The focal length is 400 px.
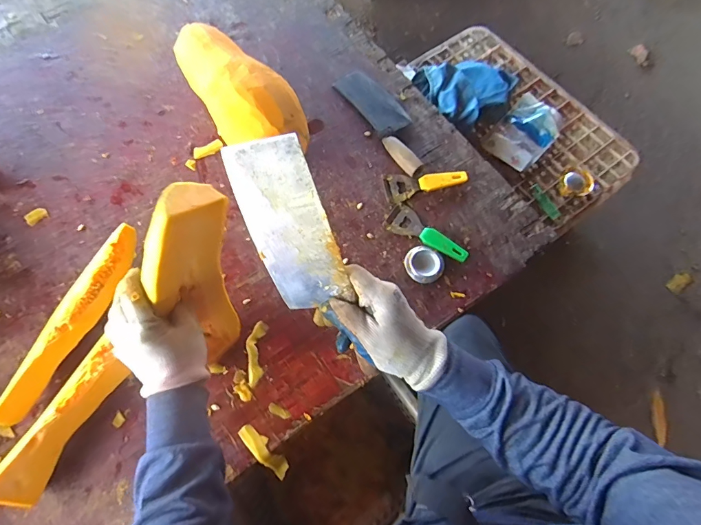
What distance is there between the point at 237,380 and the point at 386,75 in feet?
2.028

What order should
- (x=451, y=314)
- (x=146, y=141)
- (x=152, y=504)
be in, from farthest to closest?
(x=146, y=141), (x=451, y=314), (x=152, y=504)

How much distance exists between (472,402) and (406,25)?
1.169m

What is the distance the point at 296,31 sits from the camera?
0.789 meters

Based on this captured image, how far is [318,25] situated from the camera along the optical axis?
2.605 ft

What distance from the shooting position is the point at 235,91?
58.7cm

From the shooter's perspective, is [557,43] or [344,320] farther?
[557,43]

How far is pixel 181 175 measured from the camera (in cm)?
69.1

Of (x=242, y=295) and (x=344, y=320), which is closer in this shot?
(x=344, y=320)

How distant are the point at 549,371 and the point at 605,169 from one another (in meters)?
0.456

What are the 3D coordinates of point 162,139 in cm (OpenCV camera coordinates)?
(-34.9, -22.6, 71.0)

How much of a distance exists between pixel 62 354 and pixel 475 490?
59.2 cm

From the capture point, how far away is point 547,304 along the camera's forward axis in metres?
0.949

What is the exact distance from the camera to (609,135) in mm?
793

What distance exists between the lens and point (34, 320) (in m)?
0.600

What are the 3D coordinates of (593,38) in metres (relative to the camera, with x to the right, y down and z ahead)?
(0.654, -0.608, 1.116)

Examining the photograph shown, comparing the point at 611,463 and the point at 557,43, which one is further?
the point at 557,43

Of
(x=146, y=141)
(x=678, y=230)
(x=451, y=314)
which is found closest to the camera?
(x=451, y=314)

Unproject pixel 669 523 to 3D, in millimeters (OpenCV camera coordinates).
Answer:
(214, 177, 282)

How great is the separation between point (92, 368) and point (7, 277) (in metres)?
0.235

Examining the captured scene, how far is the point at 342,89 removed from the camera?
0.755m

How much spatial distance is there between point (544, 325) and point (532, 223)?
368 millimetres

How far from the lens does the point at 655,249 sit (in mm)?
959
